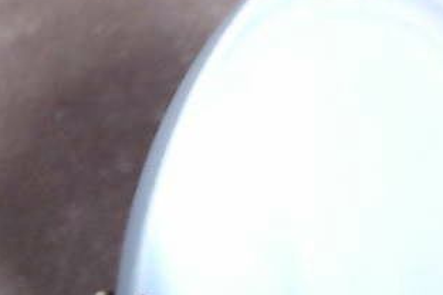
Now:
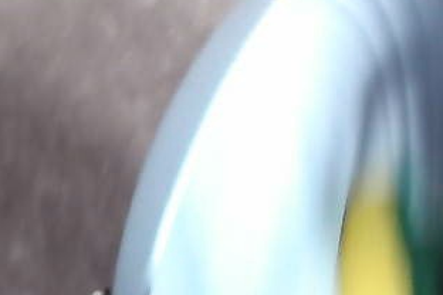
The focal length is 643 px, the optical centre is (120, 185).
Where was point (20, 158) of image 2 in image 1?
hidden
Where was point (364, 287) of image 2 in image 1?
out of view
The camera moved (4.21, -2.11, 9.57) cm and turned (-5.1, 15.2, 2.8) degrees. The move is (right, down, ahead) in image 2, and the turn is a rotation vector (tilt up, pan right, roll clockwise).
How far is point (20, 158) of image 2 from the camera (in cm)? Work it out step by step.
In image 1: hidden, so can't triangulate
Estimated depth: about 27.0 cm
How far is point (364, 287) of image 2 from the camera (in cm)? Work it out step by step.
In image 1: out of view, so can't triangulate
Estimated depth: about 19.5 cm
